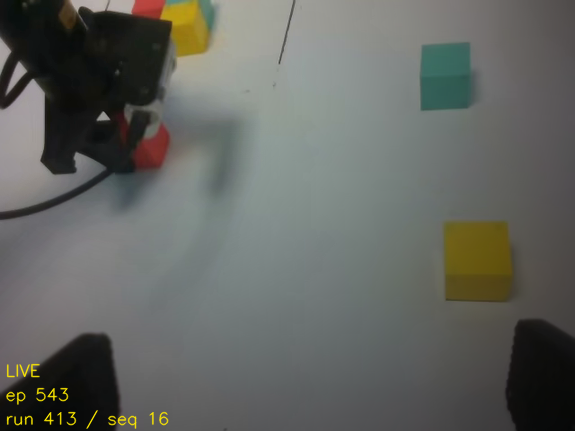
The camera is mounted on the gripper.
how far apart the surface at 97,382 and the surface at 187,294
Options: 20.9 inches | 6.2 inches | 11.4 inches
11.4 inches
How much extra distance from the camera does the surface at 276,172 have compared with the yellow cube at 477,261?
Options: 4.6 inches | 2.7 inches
4.6 inches
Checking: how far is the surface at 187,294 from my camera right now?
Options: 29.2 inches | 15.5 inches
15.5 inches
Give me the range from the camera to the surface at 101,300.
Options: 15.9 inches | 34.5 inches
15.9 inches
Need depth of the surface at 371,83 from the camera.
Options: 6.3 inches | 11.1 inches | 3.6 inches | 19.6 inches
19.6 inches
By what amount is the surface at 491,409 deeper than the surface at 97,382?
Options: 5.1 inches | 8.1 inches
8.1 inches
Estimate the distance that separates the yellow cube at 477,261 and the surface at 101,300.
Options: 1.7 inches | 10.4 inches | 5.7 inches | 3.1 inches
10.4 inches
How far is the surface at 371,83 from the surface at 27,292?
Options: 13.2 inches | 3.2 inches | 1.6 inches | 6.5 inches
13.2 inches
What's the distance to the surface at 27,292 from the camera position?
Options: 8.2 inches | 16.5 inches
16.5 inches
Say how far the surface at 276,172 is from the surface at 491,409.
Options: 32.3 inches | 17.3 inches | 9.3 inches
9.3 inches
